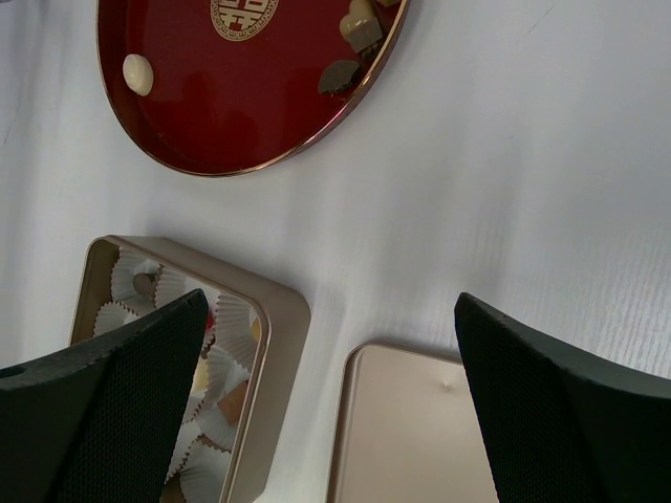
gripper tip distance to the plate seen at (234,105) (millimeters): 245
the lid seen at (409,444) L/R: right
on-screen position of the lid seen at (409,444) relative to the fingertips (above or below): below
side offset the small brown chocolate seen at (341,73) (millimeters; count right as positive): 5
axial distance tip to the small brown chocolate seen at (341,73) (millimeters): 193
